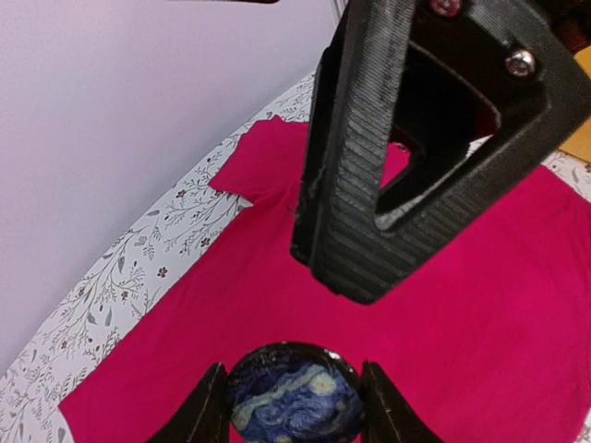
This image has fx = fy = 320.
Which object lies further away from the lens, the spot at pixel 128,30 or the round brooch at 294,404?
the spot at pixel 128,30
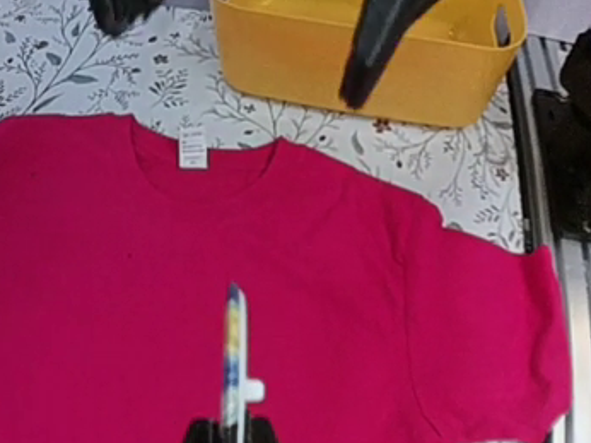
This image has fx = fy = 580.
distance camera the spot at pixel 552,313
44.4 cm
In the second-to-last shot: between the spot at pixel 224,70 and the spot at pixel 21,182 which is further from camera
the spot at pixel 224,70
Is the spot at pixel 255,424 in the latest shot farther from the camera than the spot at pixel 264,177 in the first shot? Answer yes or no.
no
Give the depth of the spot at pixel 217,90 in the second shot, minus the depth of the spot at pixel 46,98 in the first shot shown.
26.2 cm
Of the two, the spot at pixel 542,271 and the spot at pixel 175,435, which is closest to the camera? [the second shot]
the spot at pixel 175,435
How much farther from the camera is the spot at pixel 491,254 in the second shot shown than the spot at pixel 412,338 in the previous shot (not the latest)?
22.7 cm
